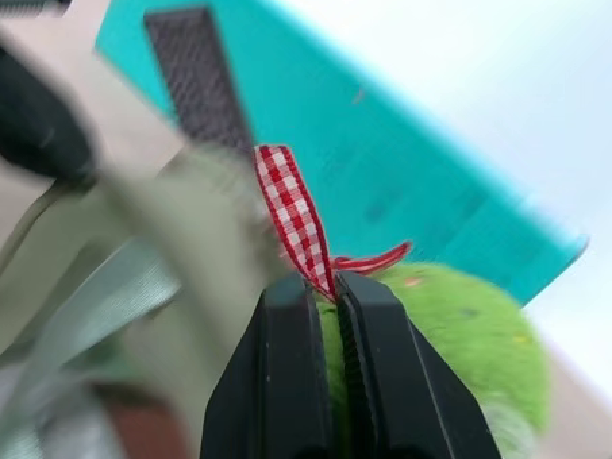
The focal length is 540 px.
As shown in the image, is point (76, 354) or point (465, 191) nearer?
point (76, 354)

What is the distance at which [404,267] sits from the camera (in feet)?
0.411

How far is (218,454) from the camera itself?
60 millimetres

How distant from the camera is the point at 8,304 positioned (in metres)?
0.189

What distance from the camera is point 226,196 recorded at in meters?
0.146

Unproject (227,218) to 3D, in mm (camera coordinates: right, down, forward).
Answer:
(-21, -3, 140)

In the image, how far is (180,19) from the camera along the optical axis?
0.491 meters

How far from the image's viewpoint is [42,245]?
18.1cm

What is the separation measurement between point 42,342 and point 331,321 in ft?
0.407

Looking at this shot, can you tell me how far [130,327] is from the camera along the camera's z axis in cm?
14.9

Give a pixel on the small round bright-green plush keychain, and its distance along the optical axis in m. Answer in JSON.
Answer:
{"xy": [476, 342], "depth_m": 0.111}

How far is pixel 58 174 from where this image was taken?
174 millimetres

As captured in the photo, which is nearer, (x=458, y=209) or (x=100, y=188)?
(x=100, y=188)

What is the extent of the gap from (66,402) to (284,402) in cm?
13.5

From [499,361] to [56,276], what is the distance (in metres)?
0.143

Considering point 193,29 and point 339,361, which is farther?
point 193,29

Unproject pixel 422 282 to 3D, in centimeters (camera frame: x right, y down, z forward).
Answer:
(2.6, 1.2, 12.2)

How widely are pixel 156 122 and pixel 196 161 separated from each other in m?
0.369
